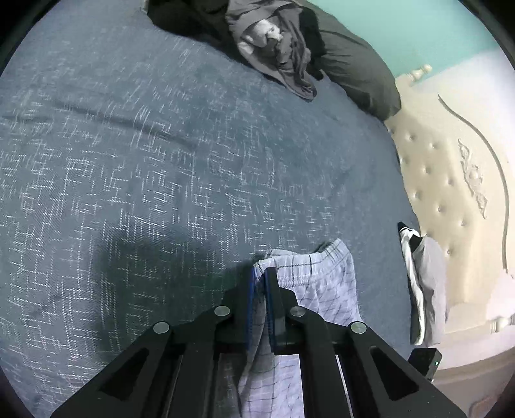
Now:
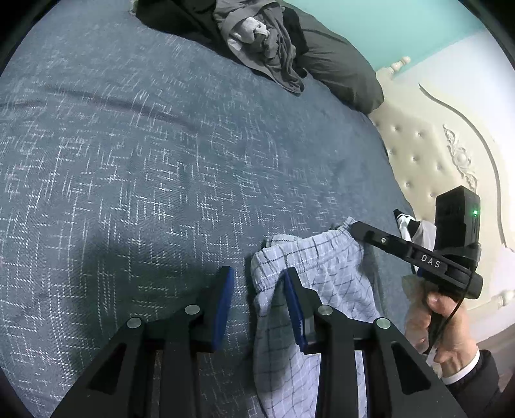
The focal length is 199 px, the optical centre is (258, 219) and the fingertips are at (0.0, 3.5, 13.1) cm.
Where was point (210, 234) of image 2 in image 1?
[197, 251]
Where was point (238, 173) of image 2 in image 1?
[231, 192]
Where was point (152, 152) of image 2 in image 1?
[150, 174]
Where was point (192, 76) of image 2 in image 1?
[197, 85]
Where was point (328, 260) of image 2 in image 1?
[317, 281]
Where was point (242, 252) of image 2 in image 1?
[227, 267]
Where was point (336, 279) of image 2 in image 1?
[322, 297]
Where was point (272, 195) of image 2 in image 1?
[262, 214]
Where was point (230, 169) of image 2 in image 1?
[223, 188]
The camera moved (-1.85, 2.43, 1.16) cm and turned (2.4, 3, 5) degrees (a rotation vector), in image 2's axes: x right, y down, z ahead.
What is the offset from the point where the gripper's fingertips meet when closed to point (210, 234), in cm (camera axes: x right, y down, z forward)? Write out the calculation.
Same point in image 1: (197, 251)
Lens distortion: small
With the camera's turn undone = (197, 251) rotated by (-2.4, -3, -5) degrees = (188, 266)
Disparity in y = 266 - 234 = 32 px
Pixels from centre = 266 - 219 = 47 px
Depth = (focal length · move down - pixels from centre · move ahead) / disparity = (199 · 2.43 - 47 · 1.16) / 32 = (483.57 - 54.52) / 32 = 429.05 / 32 = 13.4 cm
Right of the camera ≈ -3.4 cm
Down from the camera ≈ 1.0 cm
From the fingertips = (right, down, depth) - fingertips = (-3.4, 1.0, 13.4) - (0.0, 3.5, 13.1) = (-3.4, -2.5, 0.3) cm
Between the fingers? no
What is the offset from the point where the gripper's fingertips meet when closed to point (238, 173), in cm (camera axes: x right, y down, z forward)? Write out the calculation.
Same point in image 1: (231, 192)
Lens distortion: small
With the camera's turn undone = (231, 192) rotated by (-2.4, -3, -5) degrees = (219, 203)
Disparity in y = 203 - 173 = 30 px
Pixels from centre = 203 - 219 = -16 px
Depth = (focal length · move down - pixels from centre · move ahead) / disparity = (199 · 2.43 - (-16) · 1.16) / 30 = (483.57 - (-18.56)) / 30 = 502.13 / 30 = 16.7 cm
Right of the camera ≈ -1.8 cm
Down from the camera ≈ -4.0 cm
From the fingertips = (right, down, depth) - fingertips = (-1.8, -4.0, 16.7) - (0.0, 3.5, 13.1) = (-1.8, -7.5, 3.6) cm
Between the fingers? no
